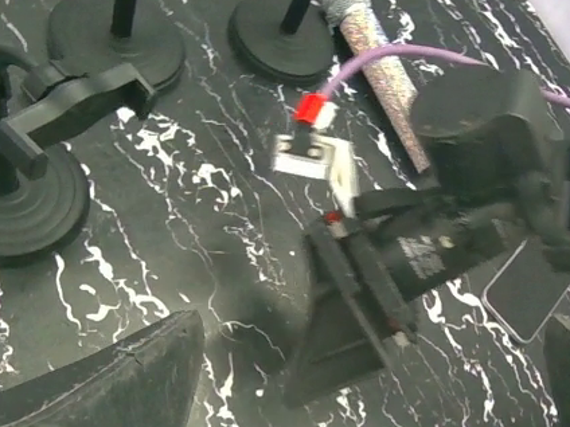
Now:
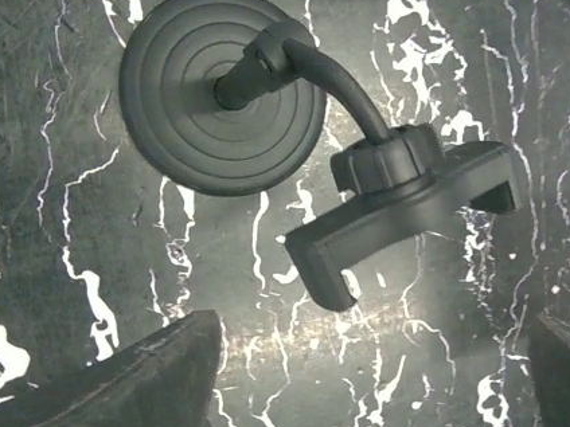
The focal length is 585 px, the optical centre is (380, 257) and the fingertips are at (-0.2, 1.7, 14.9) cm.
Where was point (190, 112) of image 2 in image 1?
out of view
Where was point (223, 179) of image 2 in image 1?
[16, 246]
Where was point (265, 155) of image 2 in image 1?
[47, 220]
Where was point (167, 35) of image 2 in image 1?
out of view
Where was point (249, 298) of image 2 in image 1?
[70, 340]
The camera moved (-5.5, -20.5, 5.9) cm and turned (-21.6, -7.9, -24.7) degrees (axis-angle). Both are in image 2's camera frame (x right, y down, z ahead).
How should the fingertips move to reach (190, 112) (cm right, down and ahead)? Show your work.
Same point in image 1: out of view, so can't triangulate
Depth by eye ≈ 30.8 cm
Right of the camera = (x − centre x) × depth / focal length = (190 − 380) × 30.8 / 585 = -10.0 cm
Down from the camera = (y − centre y) × depth / focal length = (112 − 257) × 30.8 / 585 = -7.6 cm
From the fingertips = (right, down, depth) − fingertips = (-10.0, -7.6, 30.8) − (-0.2, 1.7, 14.9) = (-9.8, -9.3, 15.9) cm
Between the fingers? no
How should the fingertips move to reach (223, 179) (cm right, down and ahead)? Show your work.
Same point in image 1: (16, 246)
Lens distortion: small
With the camera's turn undone = (16, 246) rotated by (21.6, 7.9, 24.7) degrees = (167, -121)
Parallax in y = -121 − 179 = -300 px
Pixels from centre = -121 − 257 = -378 px
Depth = (focal length × move down − pixels from centre × move ahead) / parallax = (585 × (-20.5) − (-378) × 5.9) / (-300) = (-11992.5 − (-2230.2)) / (-300) = -9762.3 / (-300) = 32.5 cm
Right of the camera = (x − centre x) × depth / focal length = (223 − 380) × 32.5 / 585 = -8.7 cm
Down from the camera = (y − centre y) × depth / focal length = (179 − 257) × 32.5 / 585 = -4.3 cm
From the fingertips = (right, down, depth) − fingertips = (-8.7, -4.3, 32.5) − (-0.2, 1.7, 14.9) = (-8.5, -6.0, 17.6) cm
Between the fingers? no
